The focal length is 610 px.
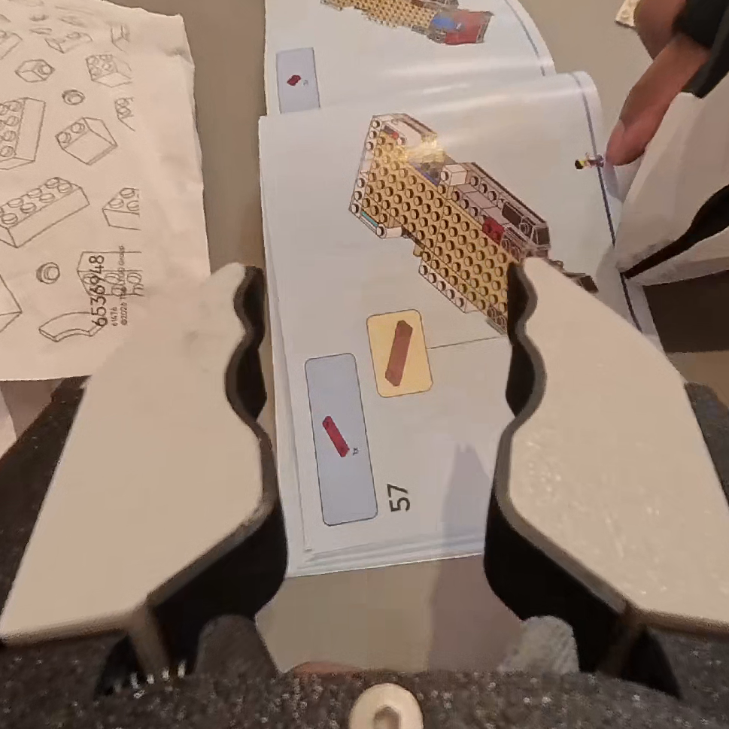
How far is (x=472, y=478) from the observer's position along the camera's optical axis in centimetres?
19.4

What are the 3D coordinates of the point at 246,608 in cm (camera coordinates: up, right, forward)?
(-2.9, -1.4, 7.9)

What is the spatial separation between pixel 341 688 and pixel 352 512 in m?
0.139

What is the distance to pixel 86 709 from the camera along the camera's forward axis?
5.4 cm

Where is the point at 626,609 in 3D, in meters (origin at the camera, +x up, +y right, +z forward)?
(-0.025, 0.027, 0.063)

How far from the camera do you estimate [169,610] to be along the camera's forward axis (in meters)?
0.067

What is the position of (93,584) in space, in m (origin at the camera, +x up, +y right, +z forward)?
(-0.023, -0.028, 0.068)

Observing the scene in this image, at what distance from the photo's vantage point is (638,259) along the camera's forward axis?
186 millimetres

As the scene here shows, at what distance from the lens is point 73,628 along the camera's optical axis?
6.4cm

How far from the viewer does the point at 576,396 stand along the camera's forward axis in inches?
3.47

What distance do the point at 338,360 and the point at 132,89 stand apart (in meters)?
0.133

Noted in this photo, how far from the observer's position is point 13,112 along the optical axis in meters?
0.212

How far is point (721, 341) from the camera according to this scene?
20.7cm

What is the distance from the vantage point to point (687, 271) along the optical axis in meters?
0.184
